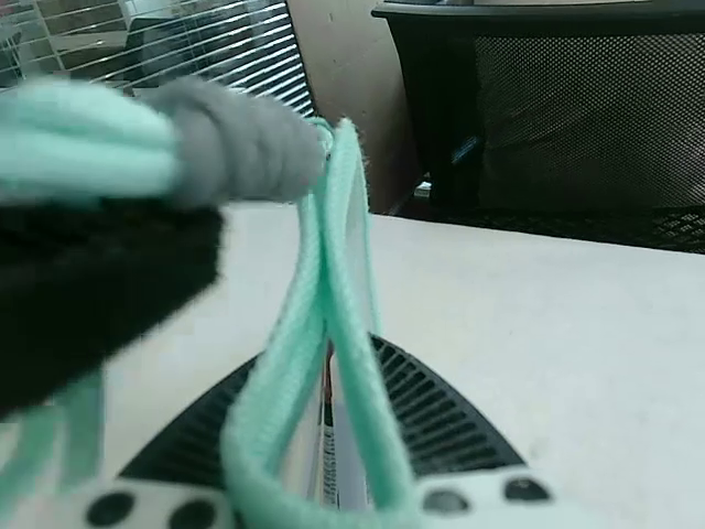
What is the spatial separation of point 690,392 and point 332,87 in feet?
2.88

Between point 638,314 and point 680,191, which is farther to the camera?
point 680,191

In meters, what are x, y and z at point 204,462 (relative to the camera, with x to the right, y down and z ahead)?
(-0.024, 0.035, 0.086)

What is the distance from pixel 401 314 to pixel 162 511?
33.5 cm

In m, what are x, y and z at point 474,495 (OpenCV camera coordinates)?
(0.019, 0.036, 0.075)

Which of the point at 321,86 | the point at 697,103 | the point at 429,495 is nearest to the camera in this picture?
the point at 429,495

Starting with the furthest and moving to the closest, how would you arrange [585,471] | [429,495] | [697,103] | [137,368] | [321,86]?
[321,86], [697,103], [137,368], [585,471], [429,495]

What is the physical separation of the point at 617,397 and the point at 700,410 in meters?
0.04

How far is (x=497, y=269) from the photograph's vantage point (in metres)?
0.42

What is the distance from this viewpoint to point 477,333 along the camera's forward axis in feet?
1.22

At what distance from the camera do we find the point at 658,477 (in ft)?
0.88

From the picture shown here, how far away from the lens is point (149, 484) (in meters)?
0.08

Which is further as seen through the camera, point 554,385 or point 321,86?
point 321,86

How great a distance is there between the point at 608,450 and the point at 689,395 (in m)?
0.07

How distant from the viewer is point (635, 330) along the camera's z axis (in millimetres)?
352

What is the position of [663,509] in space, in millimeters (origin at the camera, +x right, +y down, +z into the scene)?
(162, 129, 255)

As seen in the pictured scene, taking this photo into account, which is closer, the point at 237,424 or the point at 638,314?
the point at 237,424

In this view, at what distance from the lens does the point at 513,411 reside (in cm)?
31.5

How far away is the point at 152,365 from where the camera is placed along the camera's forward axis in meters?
0.39

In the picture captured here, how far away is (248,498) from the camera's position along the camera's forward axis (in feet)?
0.26

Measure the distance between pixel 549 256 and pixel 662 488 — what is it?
0.671ft

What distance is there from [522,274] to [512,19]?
0.34 metres

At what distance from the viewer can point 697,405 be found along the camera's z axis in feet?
0.99
